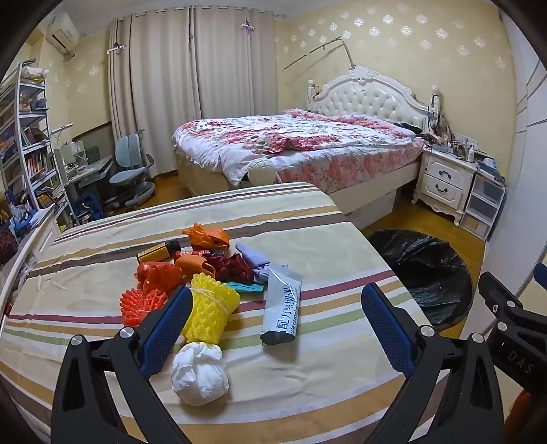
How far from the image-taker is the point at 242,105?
2.70m

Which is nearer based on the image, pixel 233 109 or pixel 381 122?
pixel 381 122

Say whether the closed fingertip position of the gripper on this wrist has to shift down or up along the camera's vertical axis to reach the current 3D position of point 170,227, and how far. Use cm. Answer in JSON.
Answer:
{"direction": "up", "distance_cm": 4.0}

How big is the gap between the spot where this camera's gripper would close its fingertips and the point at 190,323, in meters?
0.09

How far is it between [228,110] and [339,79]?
161.3 cm

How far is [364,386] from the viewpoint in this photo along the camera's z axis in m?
0.13

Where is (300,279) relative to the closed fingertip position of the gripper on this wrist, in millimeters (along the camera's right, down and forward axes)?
(28, 23, 109)

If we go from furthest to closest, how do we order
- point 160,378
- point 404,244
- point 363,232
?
point 363,232, point 404,244, point 160,378

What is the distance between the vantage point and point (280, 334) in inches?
6.38

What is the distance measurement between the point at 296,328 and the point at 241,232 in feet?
0.61

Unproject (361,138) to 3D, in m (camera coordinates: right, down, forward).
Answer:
(0.491, -0.524, 1.053)

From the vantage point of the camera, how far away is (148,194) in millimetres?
2012

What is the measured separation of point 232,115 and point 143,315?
313.0cm

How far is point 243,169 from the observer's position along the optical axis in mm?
708

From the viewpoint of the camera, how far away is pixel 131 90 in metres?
1.72

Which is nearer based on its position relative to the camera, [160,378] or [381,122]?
[160,378]

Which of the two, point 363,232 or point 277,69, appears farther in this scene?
point 277,69

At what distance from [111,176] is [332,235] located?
285.6cm

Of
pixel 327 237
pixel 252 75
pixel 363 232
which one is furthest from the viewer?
pixel 252 75

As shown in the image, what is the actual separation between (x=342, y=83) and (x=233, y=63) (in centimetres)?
155.7

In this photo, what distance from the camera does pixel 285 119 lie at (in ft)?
7.02

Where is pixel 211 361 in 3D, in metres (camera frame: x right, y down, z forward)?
(-0.051, 0.104, 0.136)

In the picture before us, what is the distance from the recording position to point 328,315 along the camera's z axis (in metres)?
0.20

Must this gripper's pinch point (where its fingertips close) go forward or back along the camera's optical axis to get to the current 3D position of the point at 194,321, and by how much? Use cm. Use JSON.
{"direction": "forward", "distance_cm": 2.5}

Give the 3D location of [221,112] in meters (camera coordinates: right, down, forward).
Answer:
(-0.786, -1.669, 2.580)

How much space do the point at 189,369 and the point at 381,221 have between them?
1598 mm

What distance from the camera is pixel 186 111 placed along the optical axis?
7.542 feet
